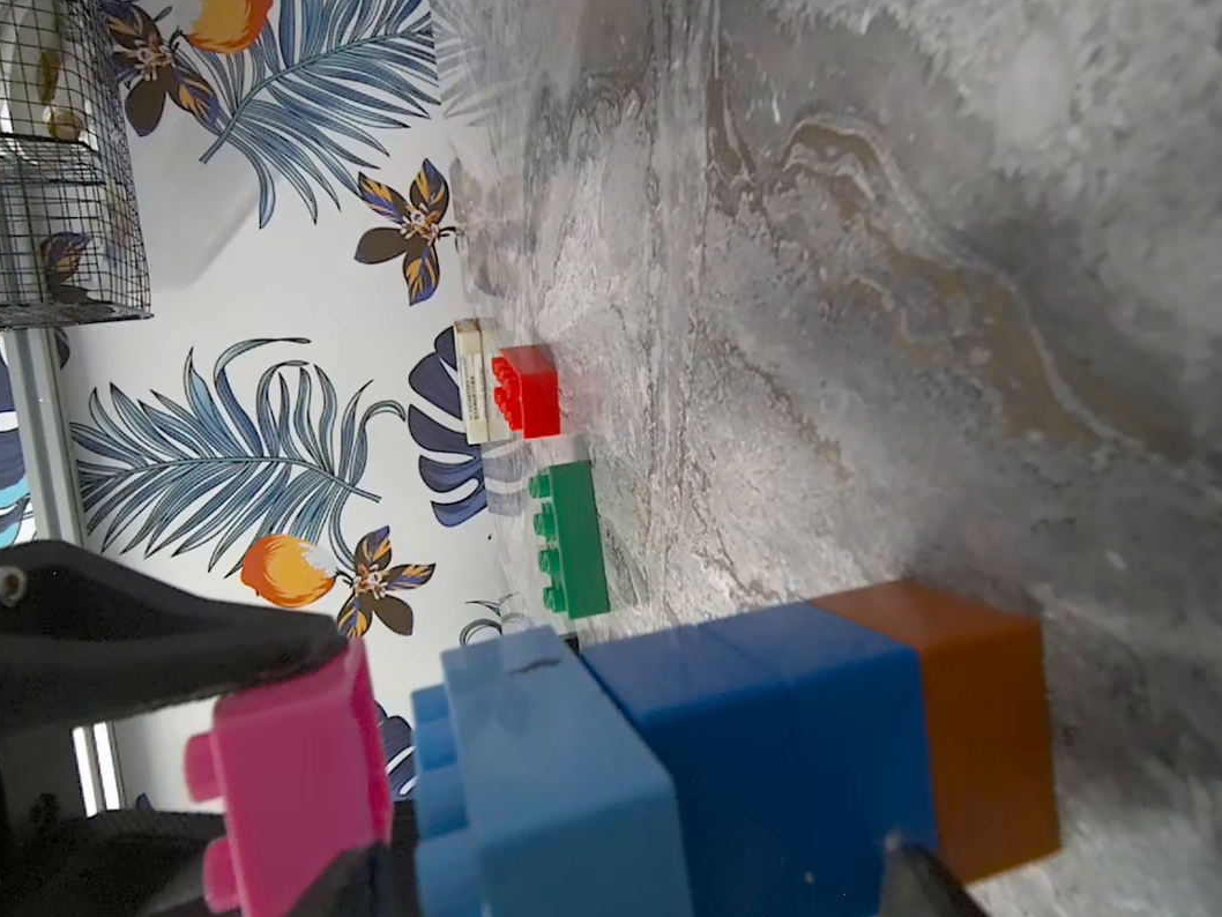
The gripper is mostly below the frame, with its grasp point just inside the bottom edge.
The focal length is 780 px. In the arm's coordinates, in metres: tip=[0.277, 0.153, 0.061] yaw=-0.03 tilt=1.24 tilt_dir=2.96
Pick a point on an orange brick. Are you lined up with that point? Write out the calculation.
Orange brick: at (984, 724)
Spot straight below the gripper: (1022, 784)
Error right in the picture ≈ 0.003 m
Error up in the picture ≈ 0.014 m
Picture right, in the arm's axes = (cos(yaw), sin(yaw)) = (cos(-0.03), sin(-0.03)) = (1.000, -0.030)
Picture up, in the arm's axes = (-sin(yaw), cos(yaw)) = (0.030, 1.000)
Move = error right · picture right + error up · picture up = 0.003 · (1.000, -0.030) + 0.014 · (0.030, 1.000) = (0.003, 0.014) m
Goal = tip + move = (0.277, 0.153) + (0.003, 0.014) = (0.280, 0.167) m
Length of the move = √(0.003² + 0.014²) = 0.014 m
Lined up (within 0.02 m)? 0.014 < 0.02, so yes
